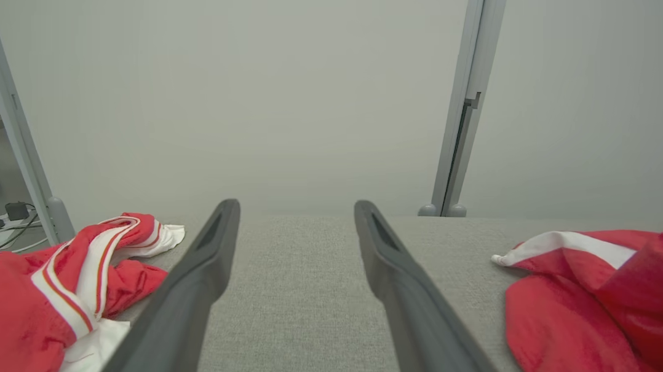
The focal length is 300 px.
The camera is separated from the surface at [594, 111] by 66.0 cm.
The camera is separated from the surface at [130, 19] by 56.5 cm.
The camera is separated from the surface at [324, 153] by 69.1 cm.
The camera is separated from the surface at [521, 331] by 24.1 cm.
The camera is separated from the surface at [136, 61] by 59.7 cm.
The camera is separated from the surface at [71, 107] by 63.0 cm.
